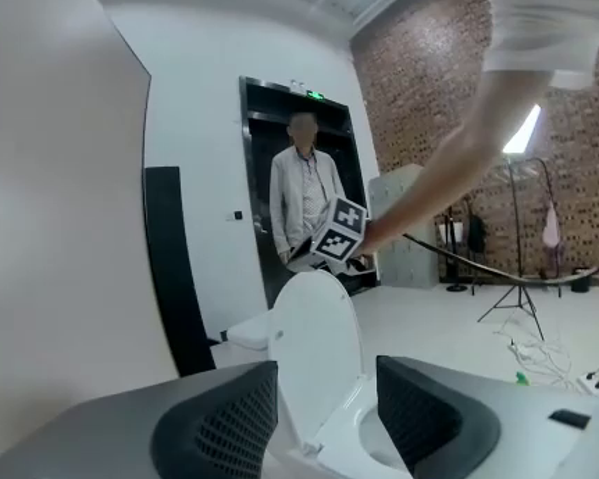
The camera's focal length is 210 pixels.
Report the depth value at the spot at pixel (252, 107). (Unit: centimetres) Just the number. 265.7
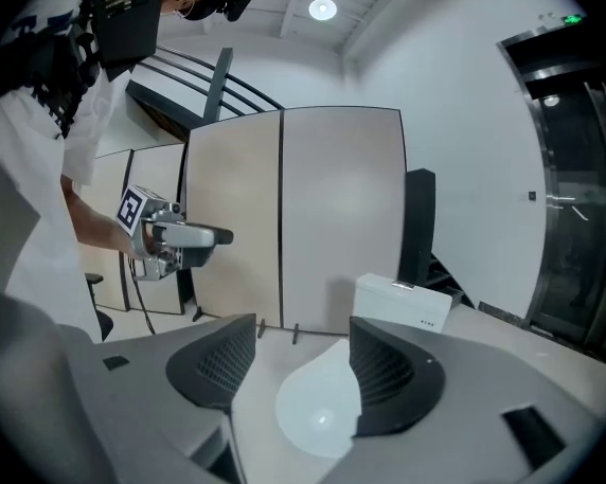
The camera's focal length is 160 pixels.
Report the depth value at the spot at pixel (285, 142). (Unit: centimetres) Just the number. 105.1
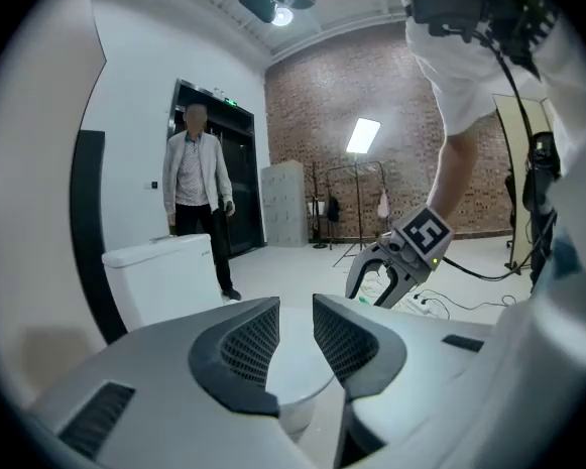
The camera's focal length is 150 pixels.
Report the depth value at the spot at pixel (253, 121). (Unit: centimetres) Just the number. 305.7
